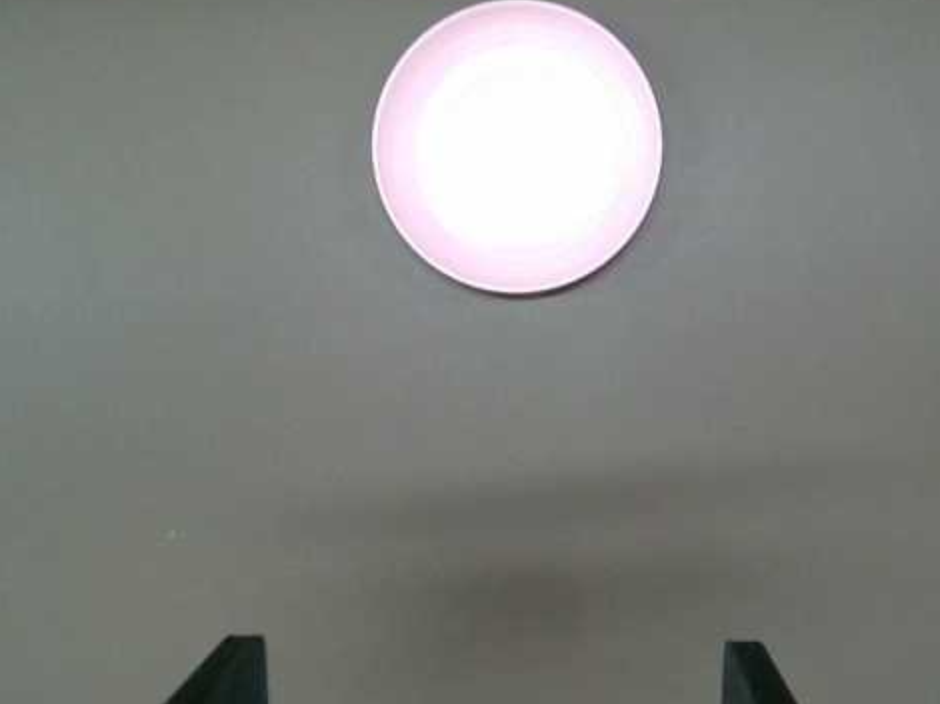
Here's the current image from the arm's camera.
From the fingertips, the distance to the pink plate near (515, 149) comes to 17.3 inches.
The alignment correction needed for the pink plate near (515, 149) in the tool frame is 0.5 inches left and 7.1 inches up.
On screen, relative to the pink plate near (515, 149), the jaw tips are lower.
